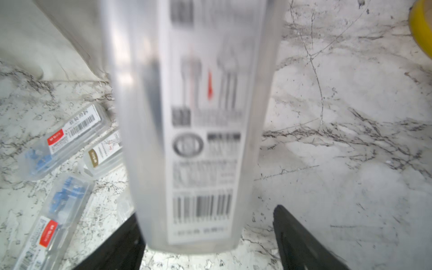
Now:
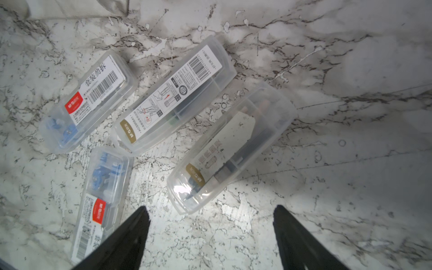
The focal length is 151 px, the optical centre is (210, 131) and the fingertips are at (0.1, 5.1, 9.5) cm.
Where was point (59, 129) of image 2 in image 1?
[36, 159]
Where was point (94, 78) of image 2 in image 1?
[77, 119]
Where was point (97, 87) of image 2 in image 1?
[77, 125]
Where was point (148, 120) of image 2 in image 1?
[110, 149]
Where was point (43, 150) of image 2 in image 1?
[13, 179]
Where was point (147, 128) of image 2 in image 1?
[109, 154]
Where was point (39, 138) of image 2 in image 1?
[14, 168]
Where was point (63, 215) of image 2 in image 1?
[8, 247]
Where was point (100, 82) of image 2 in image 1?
[80, 122]
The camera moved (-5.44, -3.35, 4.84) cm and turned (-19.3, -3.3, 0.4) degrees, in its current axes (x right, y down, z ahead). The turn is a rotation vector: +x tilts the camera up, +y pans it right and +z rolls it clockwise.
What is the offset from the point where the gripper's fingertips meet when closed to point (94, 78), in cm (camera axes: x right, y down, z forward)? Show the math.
Match in image 1: (77, 119)
Lens distortion: small
With the camera's turn undone = (77, 119) rotated by (19.3, 3.3, -0.4) degrees = (81, 67)
Parallax in x = 81 - 94 = -13 px
Pixels from centre = 81 - 210 = -129 px
Depth = (focal length × move right - pixels from centre × move ahead) / parallax = (151 × (-5.44) - (-129) × 4.84) / (-13) = (-821.44 - (-624.36)) / (-13) = -197.08 / (-13) = 15.2 cm
Right of the camera ≈ -11.7 cm
Down from the camera ≈ -5.0 cm
Offset = (right, down, depth) - fingertips = (-11.7, -5.0, 15.2) - (0.1, 5.1, 9.5) = (-11.8, -10.1, 5.7) cm
Between the fingers? no
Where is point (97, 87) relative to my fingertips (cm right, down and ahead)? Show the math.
Match in image 1: (77, 125)
Lens distortion: small
With the camera's turn undone = (77, 125) rotated by (19.3, 3.3, -0.4) degrees = (83, 74)
Parallax in x = 83 - 97 = -14 px
Pixels from centre = 83 - 210 = -127 px
Depth = (focal length × move right - pixels from centre × move ahead) / parallax = (151 × (-5.44) - (-127) × 4.84) / (-14) = (-821.44 - (-614.68)) / (-14) = -206.76 / (-14) = 14.8 cm
Right of the camera ≈ -11.1 cm
Down from the camera ≈ -4.0 cm
Offset = (right, down, depth) - fingertips = (-11.1, -4.0, 14.8) - (0.1, 5.1, 9.5) = (-11.2, -9.1, 5.3) cm
Between the fingers? no
